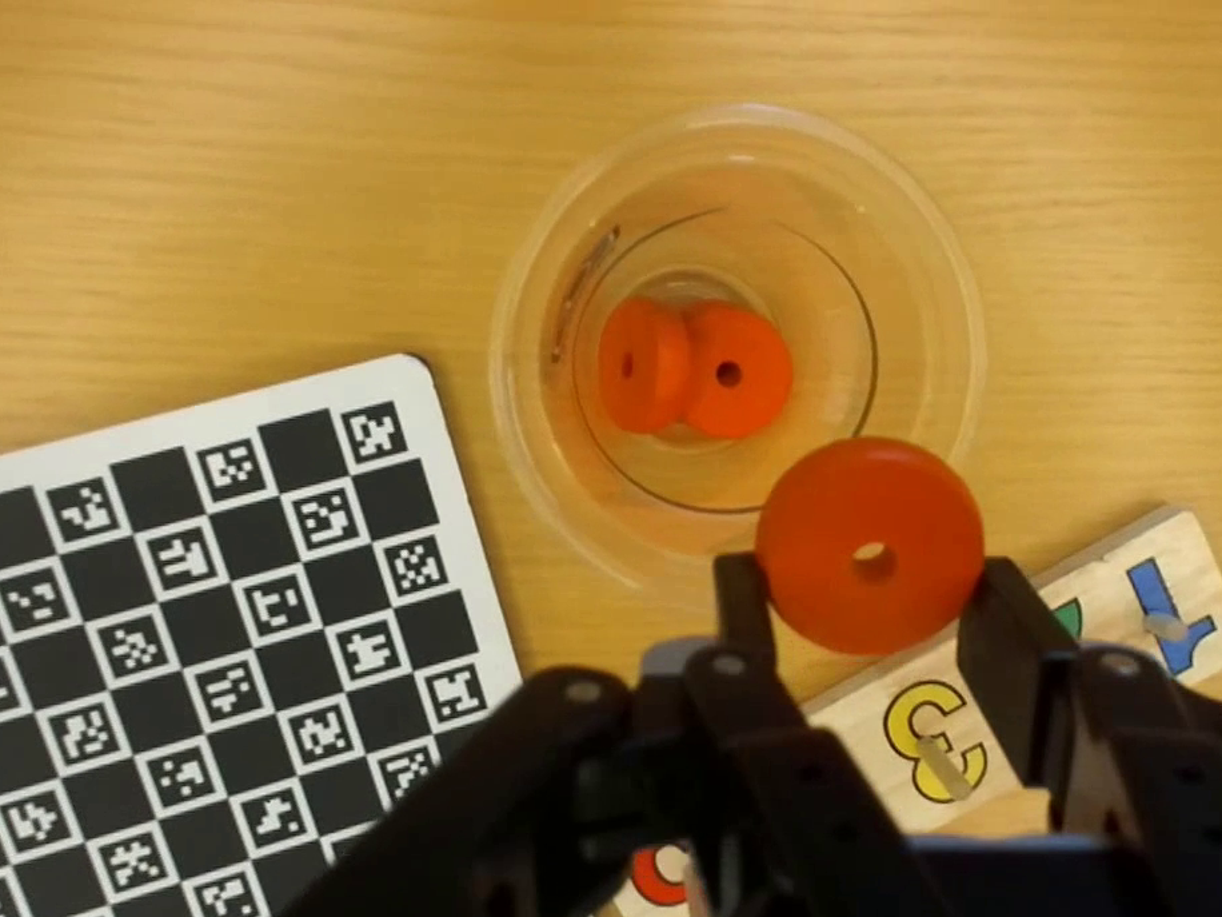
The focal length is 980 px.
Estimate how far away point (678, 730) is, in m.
0.12
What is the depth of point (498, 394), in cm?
28.6
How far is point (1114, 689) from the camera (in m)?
0.12
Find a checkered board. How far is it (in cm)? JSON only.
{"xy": [172, 632], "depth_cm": 27.4}
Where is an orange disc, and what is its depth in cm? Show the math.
Location: (873, 518)
Edge pixels: (837, 442), (905, 646)
Size in pixels = √((905 - 837)² + (646 - 442)²) = 215 px
Actual size ≈ 3.7 cm
Distance from the camera = focal length · actual size / size in pixels = 980 · 3.7 / 215 = 16.9 cm
